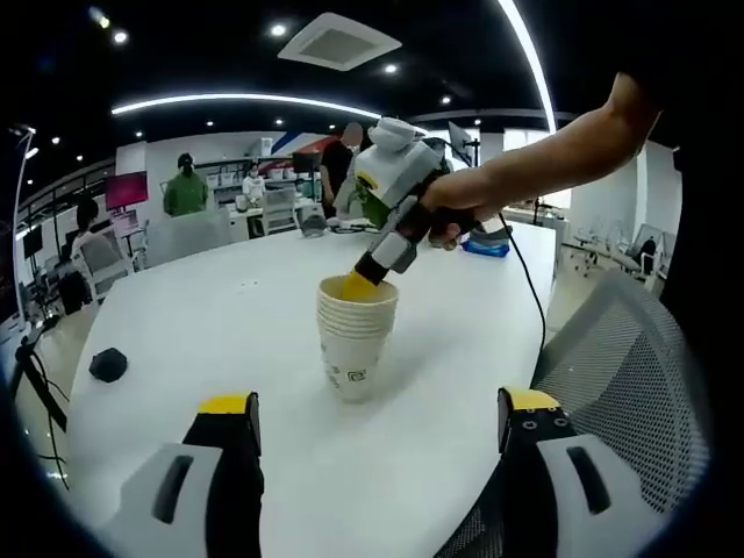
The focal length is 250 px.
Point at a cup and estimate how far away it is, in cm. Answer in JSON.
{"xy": [355, 330], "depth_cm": 20.0}
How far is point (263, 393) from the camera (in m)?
0.245
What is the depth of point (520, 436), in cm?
6.1
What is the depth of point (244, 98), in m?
2.695
